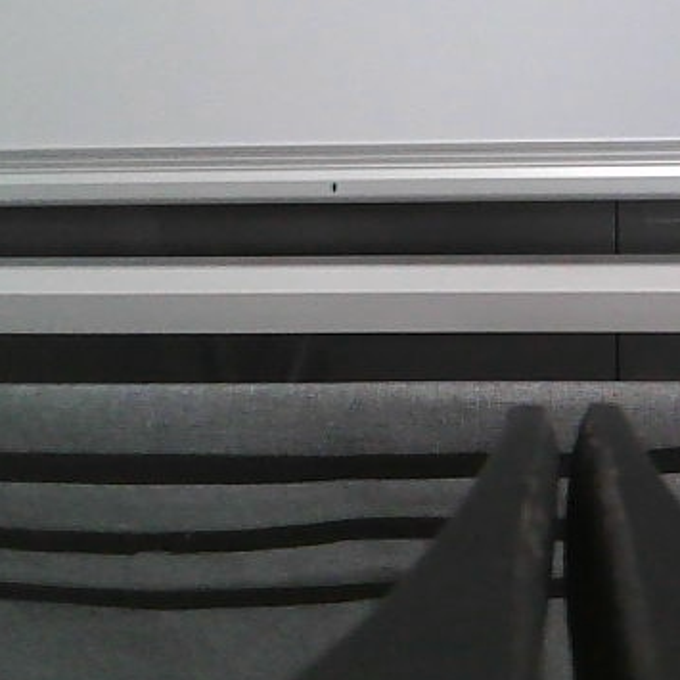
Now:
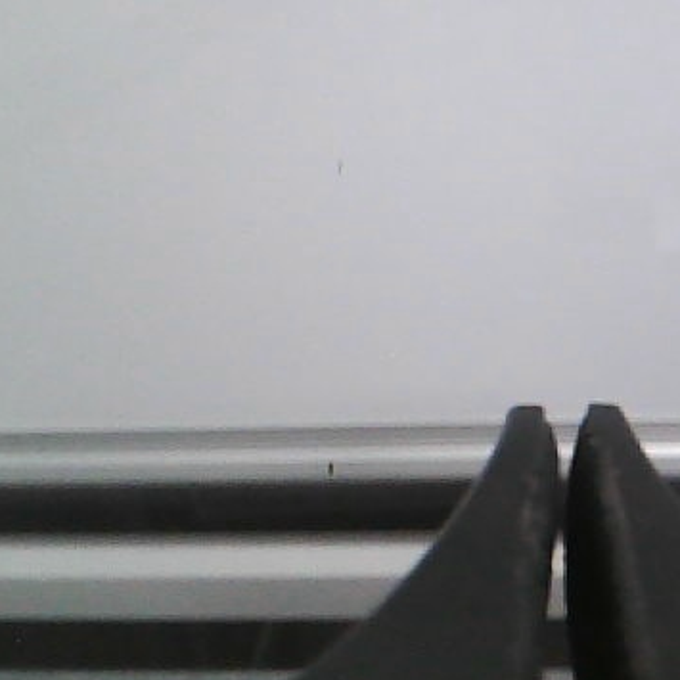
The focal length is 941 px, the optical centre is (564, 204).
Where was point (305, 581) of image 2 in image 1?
[319, 296]
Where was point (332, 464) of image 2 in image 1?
[335, 184]
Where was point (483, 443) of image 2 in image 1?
[493, 161]
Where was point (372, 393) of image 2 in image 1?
[374, 108]
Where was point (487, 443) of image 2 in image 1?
[497, 161]
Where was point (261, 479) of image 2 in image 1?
[265, 197]
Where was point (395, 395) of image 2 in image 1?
[398, 110]
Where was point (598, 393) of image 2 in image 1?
[614, 109]
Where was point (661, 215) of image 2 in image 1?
out of view
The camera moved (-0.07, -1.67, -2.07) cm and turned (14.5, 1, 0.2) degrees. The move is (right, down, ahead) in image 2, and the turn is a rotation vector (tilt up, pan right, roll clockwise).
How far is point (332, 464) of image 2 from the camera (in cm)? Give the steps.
In image 1: (335, 184)
Lens distortion: small
With the camera's turn undone = (335, 184) rotated by (-14.5, -1, -0.2) degrees = (311, 427)
Disparity in y = 427 − 464 = -37 px
Pixels from centre = 427 − 204 = 223 px
Depth = (focal length × move down − pixels from centre × move ahead) ÷ disparity = (941 × (-1.67) − 223 × (-2.07)) ÷ (-37) = (-1571.47 − (-461.61)) ÷ (-37) = -1109.86 ÷ (-37) = 30.0 cm
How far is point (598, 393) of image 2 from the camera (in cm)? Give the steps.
In image 1: (614, 109)
Lens distortion: small
With the camera's turn undone = (614, 109) rotated by (-14.5, -1, -0.2) degrees = (598, 348)
Disparity in y = 348 − 393 = -45 px
Pixels from centre = 348 − 204 = 144 px
Depth = (focal length × move down − pixels from centre × move ahead) ÷ disparity = (941 × (-1.67) − 144 × (-2.07)) ÷ (-45) = (-1571.47 − (-298.08)) ÷ (-45) = -1273.39 ÷ (-45) = 28.3 cm
